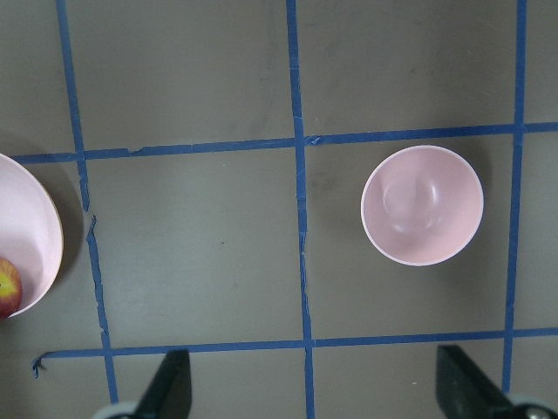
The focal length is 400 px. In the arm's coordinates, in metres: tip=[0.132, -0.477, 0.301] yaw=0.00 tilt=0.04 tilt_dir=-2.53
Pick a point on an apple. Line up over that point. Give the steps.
Apple: pixel (10, 281)
Going straight down, the gripper lands at: (301, 229)
Gap right in the image ≈ -0.335 m
Gap up in the image ≈ -0.055 m
Image right, in the arm's axes = (cos(yaw), sin(yaw)) = (cos(0.00), sin(0.00)) = (1.000, 0.000)
Image up, in the arm's axes = (-sin(yaw), cos(yaw)) = (0.000, 1.000)
Move = gap right · image right + gap up · image up = -0.335 · (1.000, 0.000) + (-0.055) · (0.000, 1.000) = (-0.335, -0.055) m
New position = tip + move = (0.132, -0.477) + (-0.335, -0.055) = (-0.203, -0.532) m
Length of the move = √((-0.335)² + (-0.055)²) = 0.339 m
Lined up already (within 0.02 m)? 0.339 ≥ 0.02, so no
